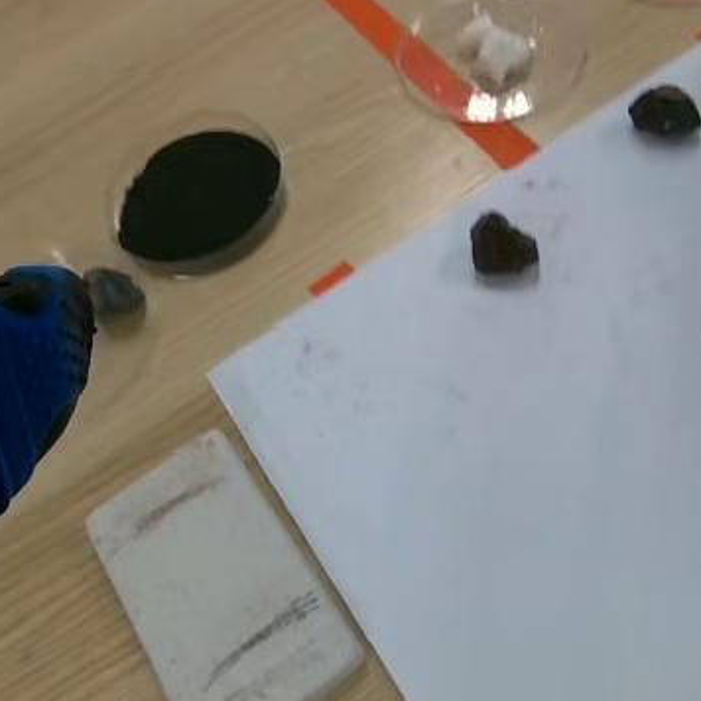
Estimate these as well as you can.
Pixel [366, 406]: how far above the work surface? 0 mm
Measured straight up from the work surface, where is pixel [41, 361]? 202 mm
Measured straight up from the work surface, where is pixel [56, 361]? 199 mm
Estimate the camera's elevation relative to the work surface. 282 mm
